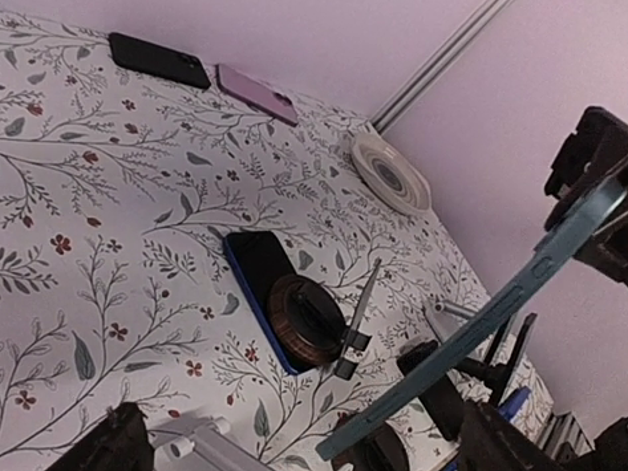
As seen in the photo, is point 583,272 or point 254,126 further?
point 583,272

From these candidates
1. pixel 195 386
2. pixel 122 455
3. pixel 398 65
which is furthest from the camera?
pixel 398 65

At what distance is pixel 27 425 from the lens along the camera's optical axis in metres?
0.212

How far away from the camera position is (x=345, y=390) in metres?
0.411

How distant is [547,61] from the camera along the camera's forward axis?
754 mm

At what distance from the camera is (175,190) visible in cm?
42.4

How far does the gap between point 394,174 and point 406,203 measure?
74mm

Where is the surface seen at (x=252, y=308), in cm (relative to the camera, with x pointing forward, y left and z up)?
(39.7, 5.4, -6.5)

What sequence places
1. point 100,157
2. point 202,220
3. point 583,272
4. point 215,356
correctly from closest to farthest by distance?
point 215,356
point 100,157
point 202,220
point 583,272

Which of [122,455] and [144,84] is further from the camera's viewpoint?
[144,84]

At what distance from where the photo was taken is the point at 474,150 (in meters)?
0.860

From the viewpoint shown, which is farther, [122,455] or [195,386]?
[195,386]

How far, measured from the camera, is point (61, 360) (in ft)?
0.827

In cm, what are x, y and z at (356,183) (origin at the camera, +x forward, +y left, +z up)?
(70.8, -6.7, 8.1)

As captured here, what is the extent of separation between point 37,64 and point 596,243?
495mm

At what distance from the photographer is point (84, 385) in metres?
0.253

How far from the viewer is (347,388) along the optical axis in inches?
16.22

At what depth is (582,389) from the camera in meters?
0.722

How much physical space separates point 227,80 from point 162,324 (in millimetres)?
422

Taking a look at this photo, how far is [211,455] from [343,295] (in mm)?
279

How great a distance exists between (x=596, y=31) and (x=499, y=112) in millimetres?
262

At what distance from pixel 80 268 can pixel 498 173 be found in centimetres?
76.3

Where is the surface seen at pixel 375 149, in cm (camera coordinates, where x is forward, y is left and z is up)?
(82.7, -11.4, 16.0)
